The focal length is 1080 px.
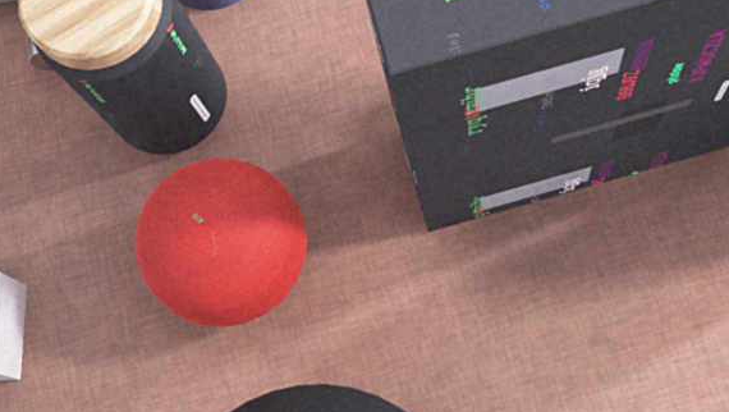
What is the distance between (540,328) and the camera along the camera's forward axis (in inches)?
21.09

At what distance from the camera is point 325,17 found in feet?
1.954

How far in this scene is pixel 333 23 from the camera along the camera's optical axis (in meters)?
0.594

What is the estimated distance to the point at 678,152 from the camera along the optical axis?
53.4cm

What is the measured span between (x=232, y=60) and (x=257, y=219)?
0.133 metres

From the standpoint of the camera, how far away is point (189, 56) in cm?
51.6

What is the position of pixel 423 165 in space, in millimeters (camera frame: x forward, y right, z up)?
(452, 25, 17)

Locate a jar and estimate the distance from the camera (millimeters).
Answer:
(123,42), 464 millimeters

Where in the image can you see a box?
[583, 36]

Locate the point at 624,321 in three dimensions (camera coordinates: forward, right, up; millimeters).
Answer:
(531, 130, -58)

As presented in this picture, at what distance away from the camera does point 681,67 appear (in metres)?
0.418

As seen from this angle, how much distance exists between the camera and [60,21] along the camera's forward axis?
469 millimetres

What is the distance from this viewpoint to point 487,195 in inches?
20.41
